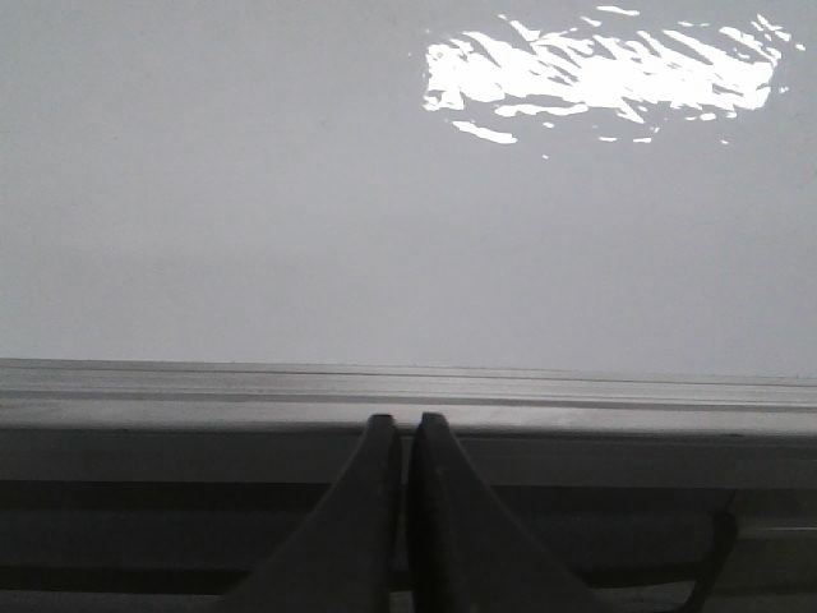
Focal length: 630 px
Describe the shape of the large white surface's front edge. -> long and straight
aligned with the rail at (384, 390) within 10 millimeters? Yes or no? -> no
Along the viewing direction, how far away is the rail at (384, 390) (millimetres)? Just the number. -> 184
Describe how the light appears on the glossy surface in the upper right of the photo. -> bright, rippled glare
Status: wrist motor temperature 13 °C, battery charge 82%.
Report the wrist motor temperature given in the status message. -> The wrist motor temperature is 13 °C.
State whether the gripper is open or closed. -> The gripper looks closed or nearly closed, with its two fingertips almost touching.
